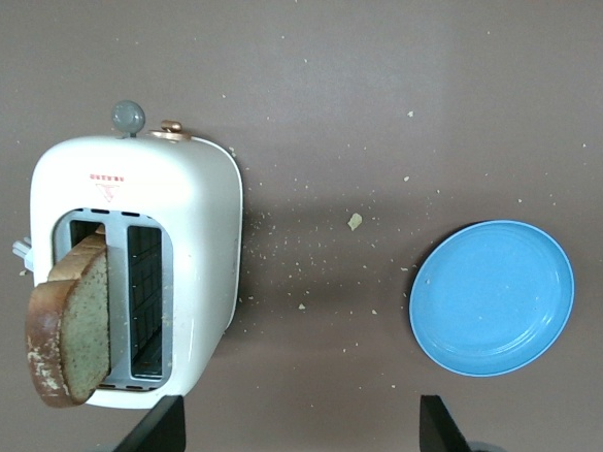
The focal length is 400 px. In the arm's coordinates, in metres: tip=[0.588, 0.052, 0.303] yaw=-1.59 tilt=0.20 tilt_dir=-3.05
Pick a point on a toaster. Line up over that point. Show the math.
Toaster: pixel (164, 191)
Spot straight below the gripper: (313, 229)
Gap right in the picture ≈ -0.102 m
Gap up in the picture ≈ 0.068 m
Picture right, in the arm's axes = (cos(yaw), sin(yaw)) = (cos(-1.59), sin(-1.59)) = (-0.019, -1.000)
Picture up, in the arm's axes = (-sin(yaw), cos(yaw)) = (1.000, -0.019)
Move = gap right × picture right + gap up × picture up = -0.102 × (-0.019, -1.000) + 0.068 × (1.000, -0.019) = (0.070, 0.101) m
Target = tip + move = (0.588, 0.052) + (0.070, 0.101) = (0.658, 0.153) m
Length of the move = √(0.070² + 0.101²) = 0.123 m
Lined up already (within 0.02 m)? 0.123 ≥ 0.02, so no
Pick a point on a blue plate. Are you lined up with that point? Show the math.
Blue plate: pixel (492, 296)
Spot straight below the gripper: (313, 229)
Gap right in the picture ≈ 0.217 m
Gap up in the picture ≈ -0.090 m
Picture right, in the arm's axes = (cos(yaw), sin(yaw)) = (cos(-1.59), sin(-1.59)) = (-0.019, -1.000)
Picture up, in the arm's axes = (-sin(yaw), cos(yaw)) = (1.000, -0.019)
Move = gap right × picture right + gap up × picture up = 0.217 × (-0.019, -1.000) + (-0.090) × (1.000, -0.019) = (-0.094, -0.215) m
Target = tip + move = (0.588, 0.052) + (-0.094, -0.215) = (0.494, -0.163) m
Length of the move = √((-0.094)² + (-0.215)²) = 0.235 m
Lined up (within 0.02 m)? 0.235 ≥ 0.02, so no
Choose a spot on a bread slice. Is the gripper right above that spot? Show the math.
Bread slice: pixel (68, 337)
Spot straight below the gripper: (313, 229)
Gap right in the picture ≈ -0.156 m
Gap up in the picture ≈ -0.017 m
Picture right, in the arm's axes = (cos(yaw), sin(yaw)) = (cos(-1.59), sin(-1.59)) = (-0.019, -1.000)
Picture up, in the arm's axes = (-sin(yaw), cos(yaw)) = (1.000, -0.019)
Move = gap right × picture right + gap up × picture up = -0.156 × (-0.019, -1.000) + (-0.017) × (1.000, -0.019) = (-0.014, 0.156) m
Target = tip + move = (0.588, 0.052) + (-0.014, 0.156) = (0.574, 0.208) m
Length of the move = √((-0.014)² + 0.156²) = 0.157 m
Lined up (within 0.02 m)? 0.157 ≥ 0.02, so no
